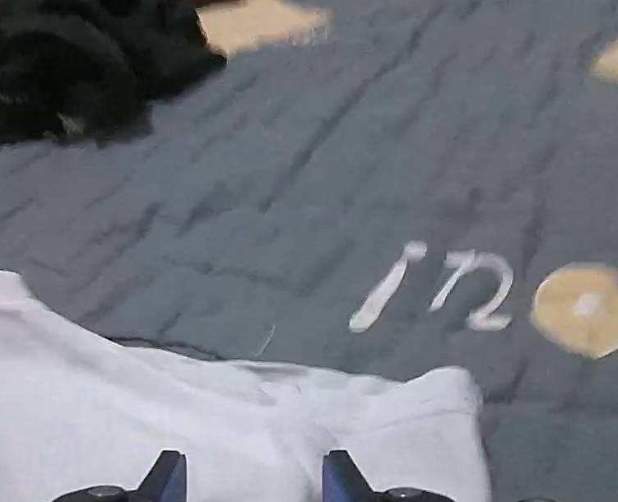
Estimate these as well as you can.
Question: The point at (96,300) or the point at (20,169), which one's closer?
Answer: The point at (96,300)

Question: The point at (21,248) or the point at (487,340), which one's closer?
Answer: The point at (487,340)

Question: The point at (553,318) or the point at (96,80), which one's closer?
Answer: The point at (553,318)

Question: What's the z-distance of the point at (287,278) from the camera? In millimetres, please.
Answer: 333 millimetres

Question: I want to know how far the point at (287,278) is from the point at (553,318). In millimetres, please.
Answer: 143 millimetres

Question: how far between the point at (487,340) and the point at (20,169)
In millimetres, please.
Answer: 398 millimetres

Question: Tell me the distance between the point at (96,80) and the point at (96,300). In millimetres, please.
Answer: 216 millimetres

